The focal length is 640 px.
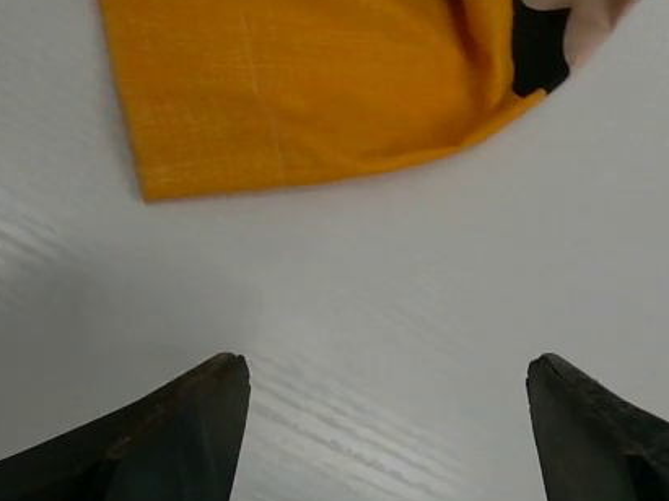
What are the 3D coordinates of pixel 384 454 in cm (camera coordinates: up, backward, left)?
(-7.8, -23.8, -1.9)

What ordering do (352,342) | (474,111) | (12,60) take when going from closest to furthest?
1. (12,60)
2. (352,342)
3. (474,111)

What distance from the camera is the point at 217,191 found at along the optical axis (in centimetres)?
21.8

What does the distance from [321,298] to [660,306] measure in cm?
18.9

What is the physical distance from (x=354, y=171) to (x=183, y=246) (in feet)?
0.212

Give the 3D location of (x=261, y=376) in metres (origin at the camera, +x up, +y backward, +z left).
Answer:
(-0.044, -0.221, 0.025)

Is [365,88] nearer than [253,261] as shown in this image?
No

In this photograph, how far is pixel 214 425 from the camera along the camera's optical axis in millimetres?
131

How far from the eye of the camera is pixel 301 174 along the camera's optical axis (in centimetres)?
22.8

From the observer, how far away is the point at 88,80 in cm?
20.9

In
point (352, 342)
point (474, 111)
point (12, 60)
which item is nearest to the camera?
point (12, 60)

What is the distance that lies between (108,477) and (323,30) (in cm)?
19.4

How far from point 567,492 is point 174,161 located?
153 mm

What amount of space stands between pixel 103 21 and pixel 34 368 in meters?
0.108

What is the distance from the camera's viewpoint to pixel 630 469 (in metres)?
0.080

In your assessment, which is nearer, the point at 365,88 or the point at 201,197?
the point at 201,197

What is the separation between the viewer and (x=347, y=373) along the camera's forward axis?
23.5 centimetres

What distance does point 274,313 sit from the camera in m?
0.225

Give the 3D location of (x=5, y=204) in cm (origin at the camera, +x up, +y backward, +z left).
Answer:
(1.3, -19.6, 9.4)

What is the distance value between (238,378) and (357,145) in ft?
0.378

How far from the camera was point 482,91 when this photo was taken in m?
0.267

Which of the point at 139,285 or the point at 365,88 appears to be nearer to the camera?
the point at 139,285

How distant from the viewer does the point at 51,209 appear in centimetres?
20.1
